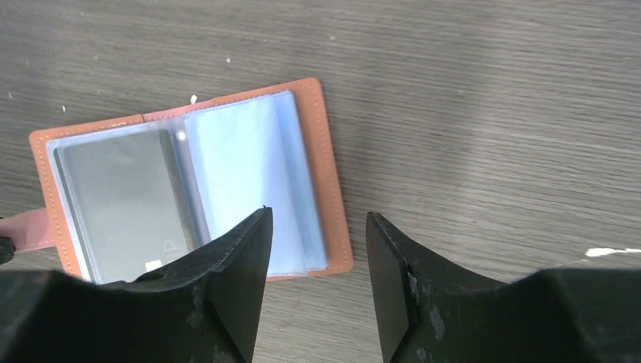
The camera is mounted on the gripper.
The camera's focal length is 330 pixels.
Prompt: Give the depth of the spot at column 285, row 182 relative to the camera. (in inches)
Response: 6.9 inches

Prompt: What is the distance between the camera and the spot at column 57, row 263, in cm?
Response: 20.6 centimetres

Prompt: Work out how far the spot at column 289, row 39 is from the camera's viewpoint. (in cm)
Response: 16.9 centimetres

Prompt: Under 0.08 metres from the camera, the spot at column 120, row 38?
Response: No

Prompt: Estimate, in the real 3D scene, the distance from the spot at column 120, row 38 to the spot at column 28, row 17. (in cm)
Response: 5.6 centimetres

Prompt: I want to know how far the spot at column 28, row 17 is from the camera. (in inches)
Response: 7.2 inches

